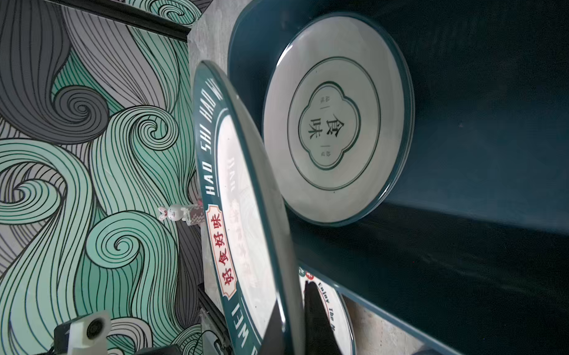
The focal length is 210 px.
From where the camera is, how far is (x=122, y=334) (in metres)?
0.612

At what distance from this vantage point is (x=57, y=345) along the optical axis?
0.273 meters

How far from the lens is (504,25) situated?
0.125 meters

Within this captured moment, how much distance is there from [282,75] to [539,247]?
0.268 m

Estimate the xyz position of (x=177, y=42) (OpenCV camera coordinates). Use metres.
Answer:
(-0.314, -0.376, 0.635)

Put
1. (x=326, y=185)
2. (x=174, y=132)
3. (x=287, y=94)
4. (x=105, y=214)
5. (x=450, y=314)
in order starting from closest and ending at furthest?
(x=450, y=314)
(x=326, y=185)
(x=287, y=94)
(x=105, y=214)
(x=174, y=132)

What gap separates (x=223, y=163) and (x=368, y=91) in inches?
5.47

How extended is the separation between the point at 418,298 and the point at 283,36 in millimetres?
283

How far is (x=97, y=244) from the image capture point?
1.849 ft

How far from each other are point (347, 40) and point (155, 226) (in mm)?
676

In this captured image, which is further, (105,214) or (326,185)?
(105,214)

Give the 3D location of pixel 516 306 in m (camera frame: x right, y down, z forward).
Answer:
(0.146, 0.077, 0.123)

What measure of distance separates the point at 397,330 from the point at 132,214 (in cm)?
66.3

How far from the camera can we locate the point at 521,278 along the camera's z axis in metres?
0.129

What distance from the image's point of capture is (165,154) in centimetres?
63.9

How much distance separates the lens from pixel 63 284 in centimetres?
53.1

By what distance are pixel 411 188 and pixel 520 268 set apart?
8.2cm

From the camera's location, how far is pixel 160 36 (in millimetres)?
607

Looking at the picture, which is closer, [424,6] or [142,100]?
[424,6]

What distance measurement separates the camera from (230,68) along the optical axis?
0.269 meters

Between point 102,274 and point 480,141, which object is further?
point 102,274

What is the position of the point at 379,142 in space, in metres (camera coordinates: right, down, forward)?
(0.082, -0.028, 0.172)

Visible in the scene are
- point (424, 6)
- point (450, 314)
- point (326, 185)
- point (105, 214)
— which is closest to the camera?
point (450, 314)
